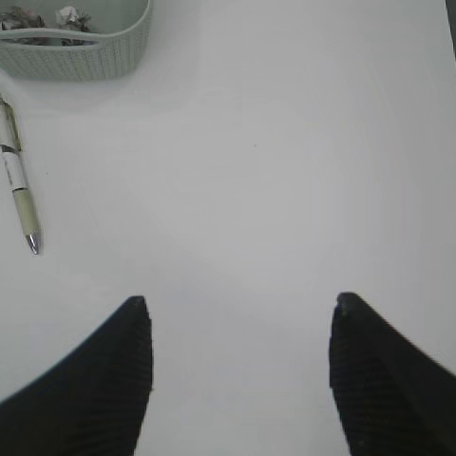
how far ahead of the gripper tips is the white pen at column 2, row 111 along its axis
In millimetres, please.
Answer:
That'd be 304 millimetres.
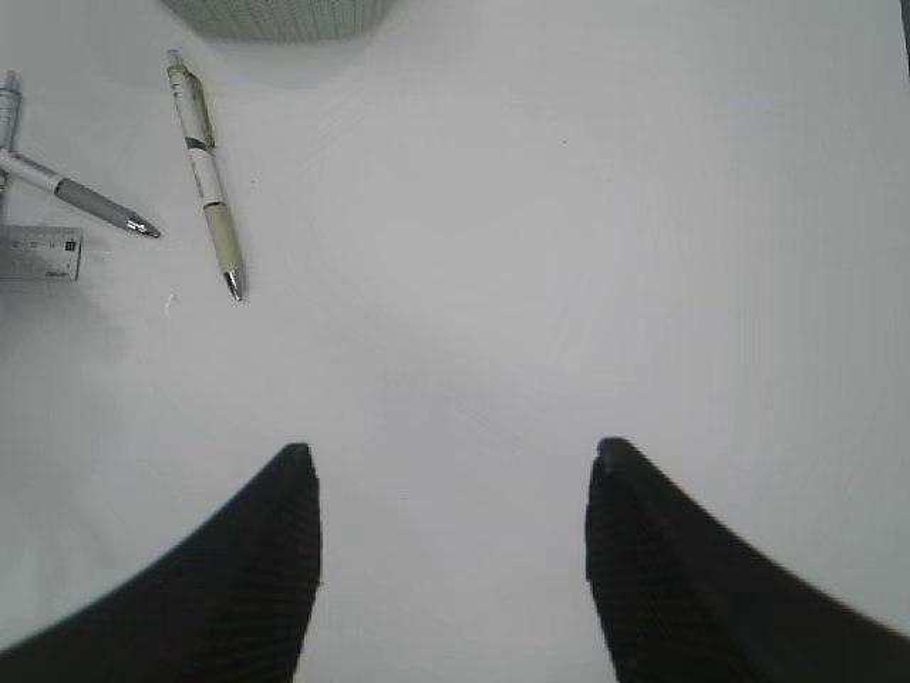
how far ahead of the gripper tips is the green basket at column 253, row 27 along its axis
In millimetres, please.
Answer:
That'd be 322 millimetres.
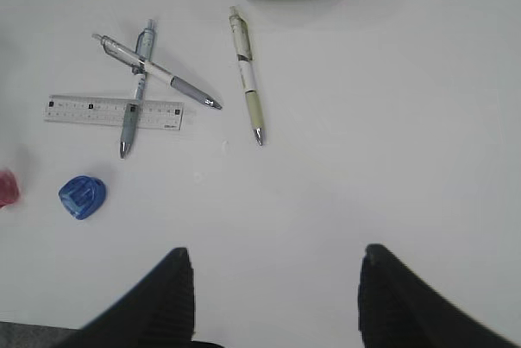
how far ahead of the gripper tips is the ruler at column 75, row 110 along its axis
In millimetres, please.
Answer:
That'd be 346 millimetres.
